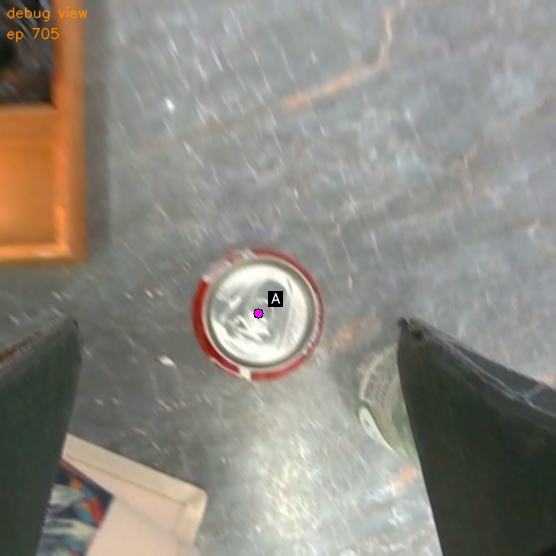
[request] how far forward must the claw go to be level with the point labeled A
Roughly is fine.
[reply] 3 in
